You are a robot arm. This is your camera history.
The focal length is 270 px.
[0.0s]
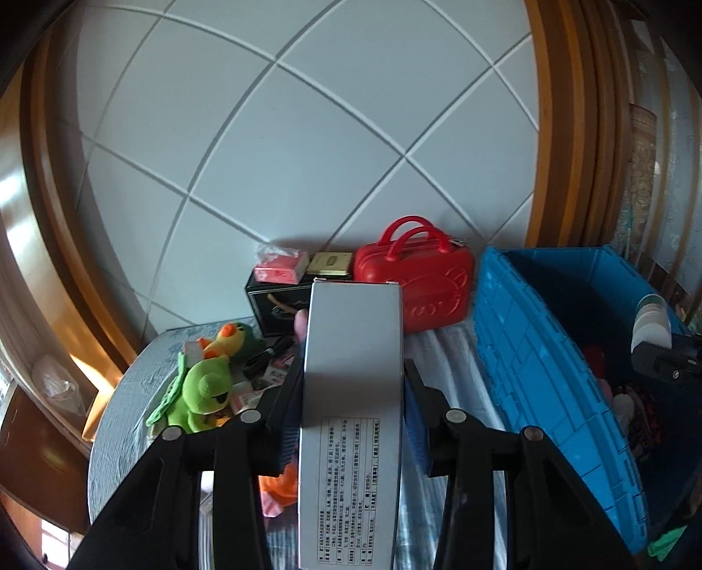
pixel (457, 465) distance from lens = 6 centimeters
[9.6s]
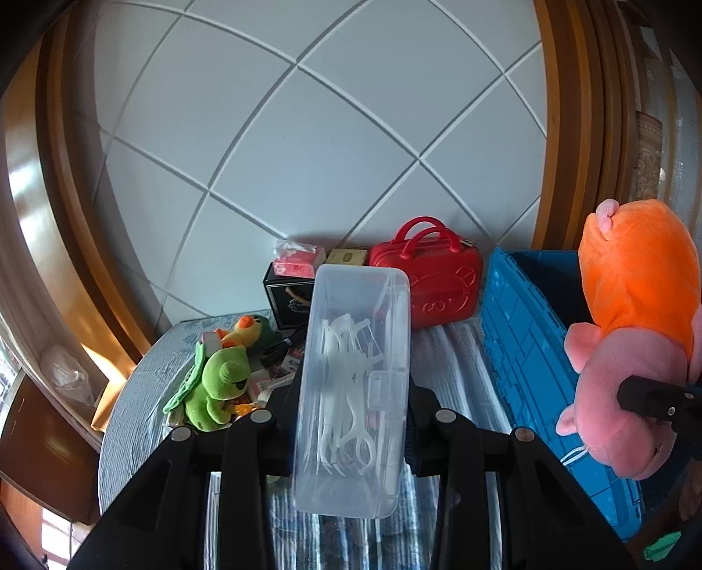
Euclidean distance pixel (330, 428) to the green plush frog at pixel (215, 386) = 50 centimeters
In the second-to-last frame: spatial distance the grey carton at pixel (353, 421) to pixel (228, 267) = 77 centimeters
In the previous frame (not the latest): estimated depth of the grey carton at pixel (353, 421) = 10 centimeters
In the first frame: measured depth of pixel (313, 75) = 48 centimeters
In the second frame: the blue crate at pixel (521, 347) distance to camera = 39 centimeters
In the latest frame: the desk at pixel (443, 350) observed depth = 68 centimeters
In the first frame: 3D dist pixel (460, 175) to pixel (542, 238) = 35 centimeters
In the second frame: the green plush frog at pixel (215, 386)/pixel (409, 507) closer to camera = Pixel (409, 507)
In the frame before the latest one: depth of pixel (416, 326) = 69 centimeters
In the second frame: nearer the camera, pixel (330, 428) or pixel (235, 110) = Pixel (330, 428)
